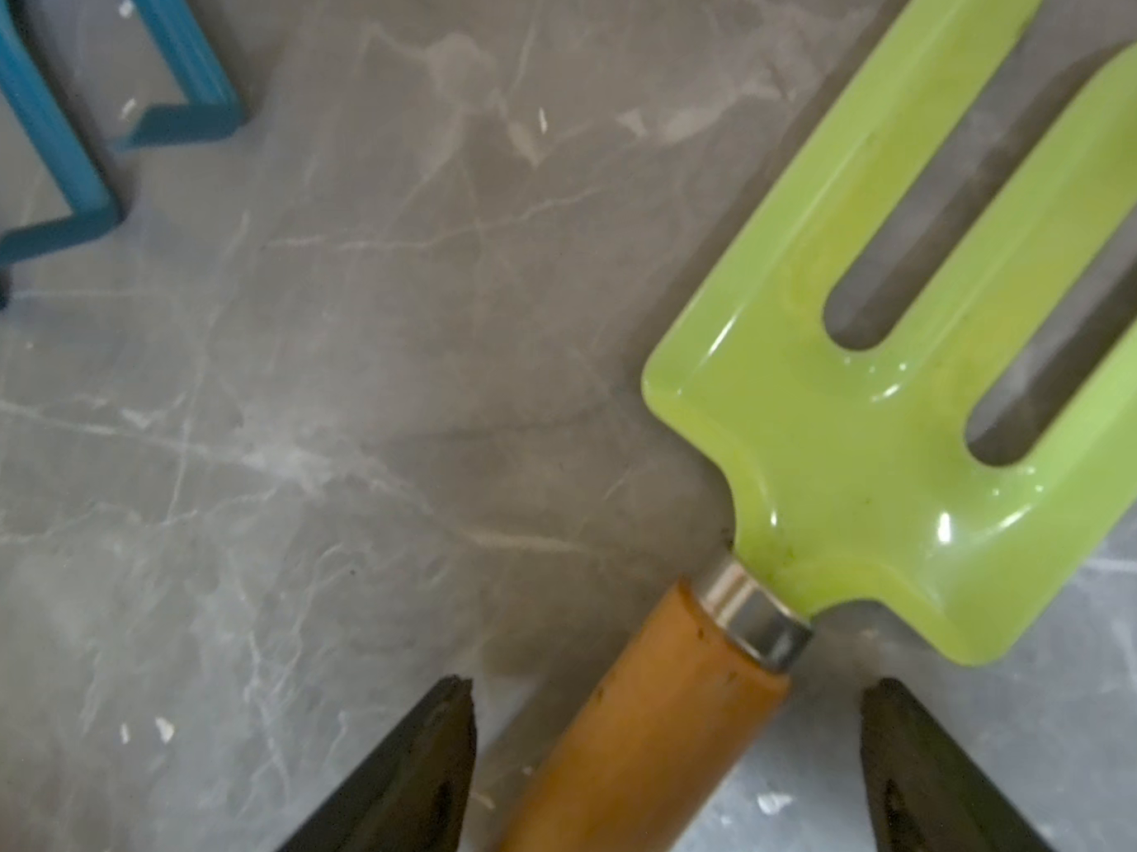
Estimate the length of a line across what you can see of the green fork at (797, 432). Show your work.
Actual size ≈ 7.3 cm
Opposite edges: (670, 331), (1032, 621)
Apparent size = √((1032 - 670)² + (621 - 331)²) = 464 px
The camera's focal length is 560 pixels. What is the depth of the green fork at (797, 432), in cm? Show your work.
Distance = focal length · actual size / apparent size = 560 · 7.3 / 464 = 8.8 cm
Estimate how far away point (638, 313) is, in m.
0.098
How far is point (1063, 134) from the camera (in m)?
0.083
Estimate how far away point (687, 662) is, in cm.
8.3
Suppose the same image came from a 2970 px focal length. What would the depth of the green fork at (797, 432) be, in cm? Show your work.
Distance = focal length · actual size / apparent size = 2970 · 7.3 / 464 = 46.7 cm
